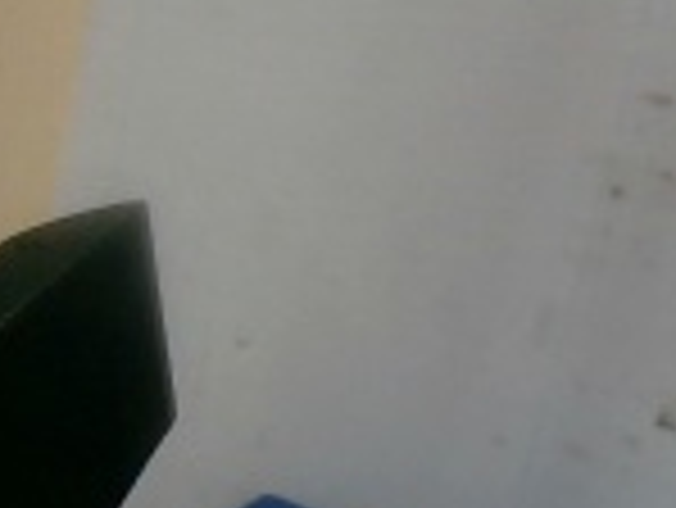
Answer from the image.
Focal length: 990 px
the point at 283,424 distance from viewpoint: 14.5 inches
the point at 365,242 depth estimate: 13.6 inches
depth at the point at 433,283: 13.2 inches
